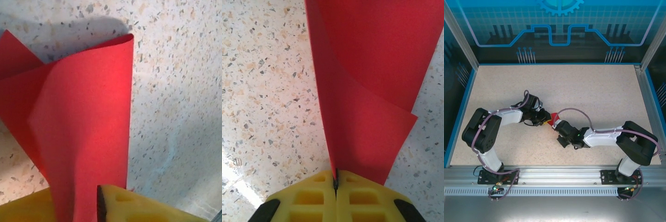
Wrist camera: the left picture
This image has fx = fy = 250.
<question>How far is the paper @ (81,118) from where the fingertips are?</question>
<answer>My estimate: 3.4 centimeters.</answer>
